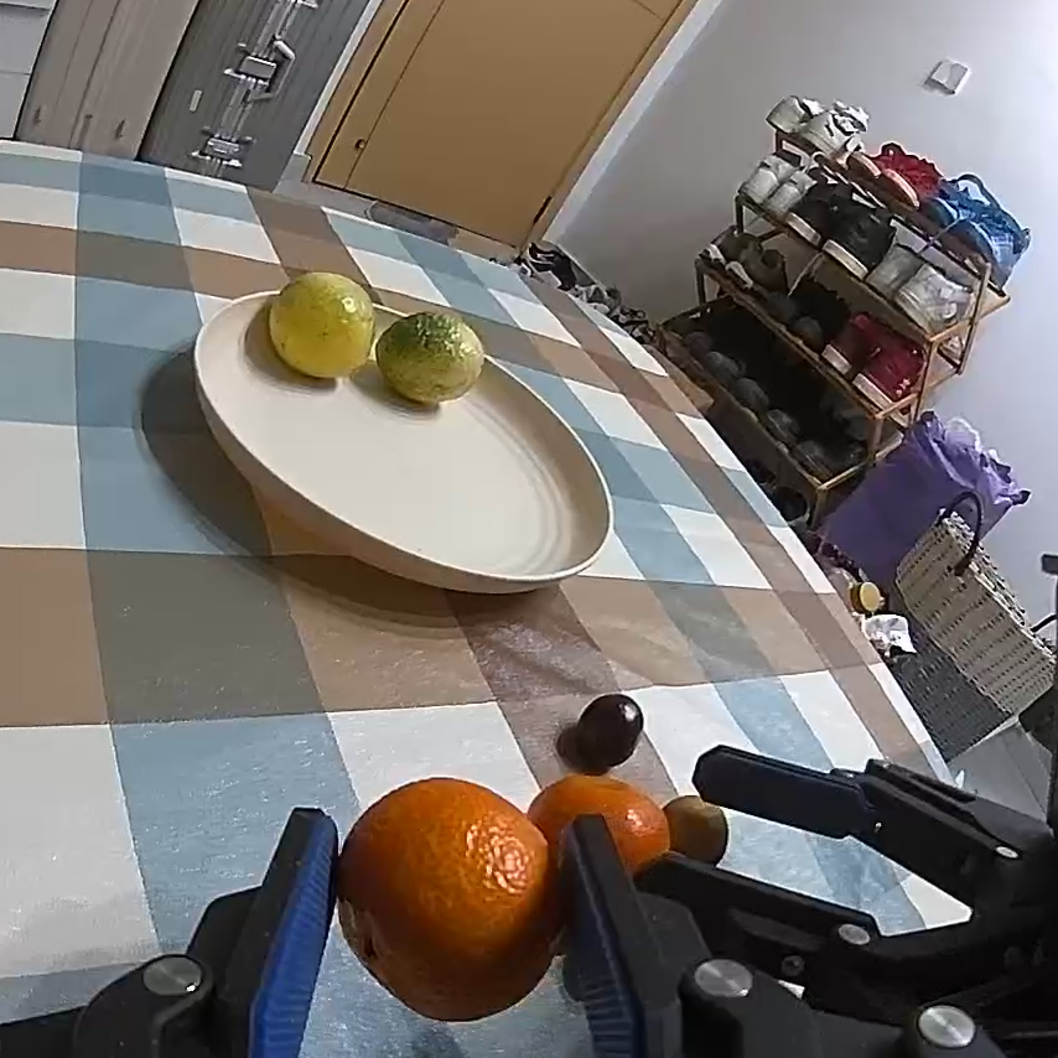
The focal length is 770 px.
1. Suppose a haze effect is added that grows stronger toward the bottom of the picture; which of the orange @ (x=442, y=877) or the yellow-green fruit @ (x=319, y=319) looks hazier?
the orange
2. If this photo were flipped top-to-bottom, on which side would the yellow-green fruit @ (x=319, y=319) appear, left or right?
left
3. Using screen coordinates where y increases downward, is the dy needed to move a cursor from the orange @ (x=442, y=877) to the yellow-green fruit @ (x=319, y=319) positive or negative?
negative
